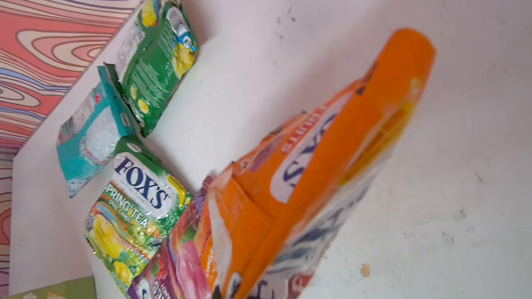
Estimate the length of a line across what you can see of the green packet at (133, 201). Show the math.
Actual size ≈ 13.1 cm
Edges: (97, 255), (160, 162)
Size in pixels = √((160 − 97)² + (255 − 162)²) = 112 px
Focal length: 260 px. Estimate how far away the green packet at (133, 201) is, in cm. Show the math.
Depth = focal length × actual size / size in pixels = 260 × 13.1 / 112 = 30.4 cm
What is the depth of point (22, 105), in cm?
60.5
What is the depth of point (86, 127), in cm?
39.3
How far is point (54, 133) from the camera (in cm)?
56.2
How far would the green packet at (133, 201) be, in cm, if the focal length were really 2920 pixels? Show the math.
Depth = focal length × actual size / size in pixels = 2920 × 13.1 / 112 = 341.5 cm
